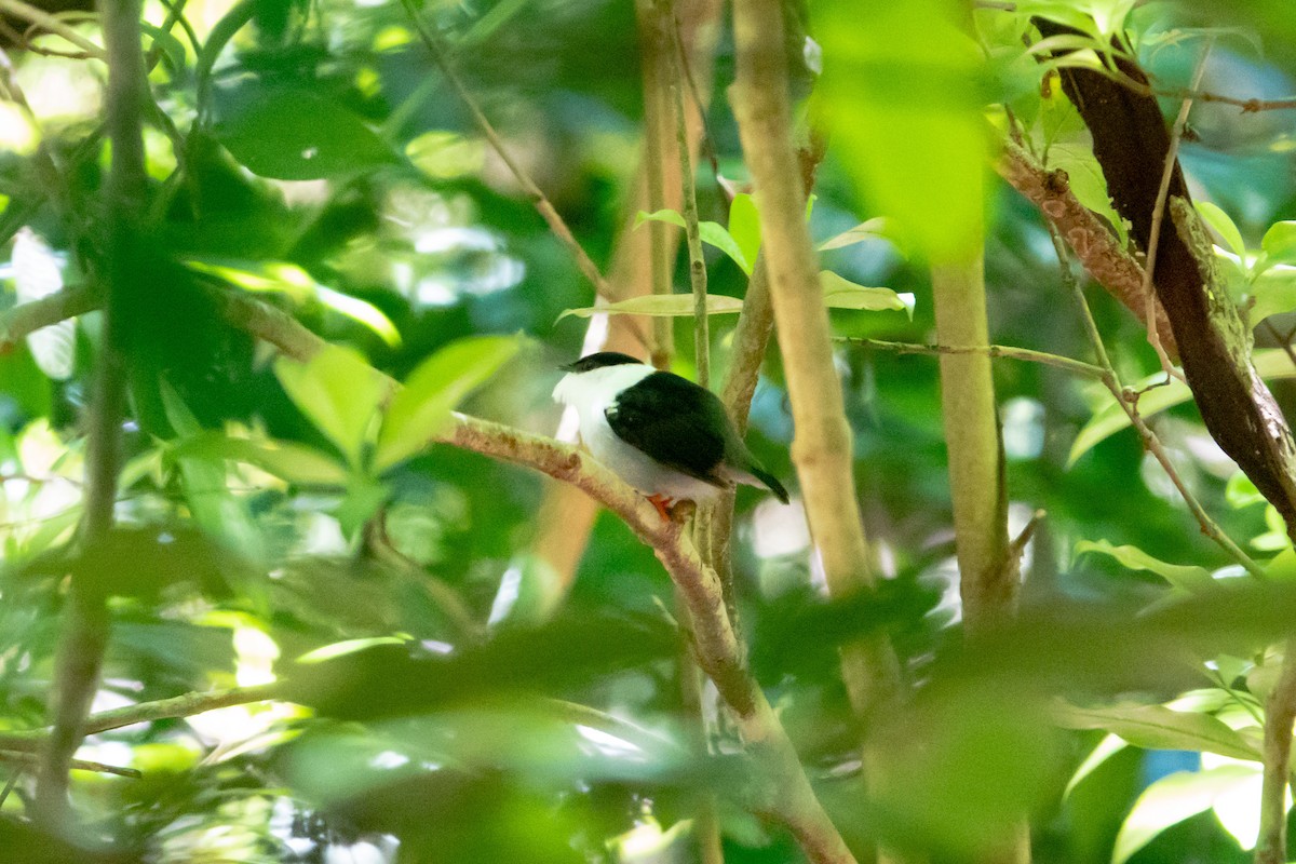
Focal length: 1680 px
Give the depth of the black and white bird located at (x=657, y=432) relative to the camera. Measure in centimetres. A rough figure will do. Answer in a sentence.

The black and white bird located at (x=657, y=432) appears at a camera distance of 61 centimetres.

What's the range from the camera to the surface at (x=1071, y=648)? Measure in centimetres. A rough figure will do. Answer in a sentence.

The surface at (x=1071, y=648) lies at roughly 23 centimetres from the camera.

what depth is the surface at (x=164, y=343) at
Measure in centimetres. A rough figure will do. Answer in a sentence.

The distance between the lens and the surface at (x=164, y=343) is 25 centimetres.

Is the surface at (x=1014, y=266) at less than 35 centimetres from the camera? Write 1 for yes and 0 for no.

0

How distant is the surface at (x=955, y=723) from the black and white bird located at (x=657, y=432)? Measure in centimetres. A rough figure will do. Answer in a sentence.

The distance of the black and white bird located at (x=657, y=432) from the surface at (x=955, y=723) is about 38 centimetres.

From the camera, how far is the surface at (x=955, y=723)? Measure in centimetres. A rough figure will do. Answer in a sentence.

Seen from the camera, the surface at (x=955, y=723) lies at a depth of 23 centimetres.

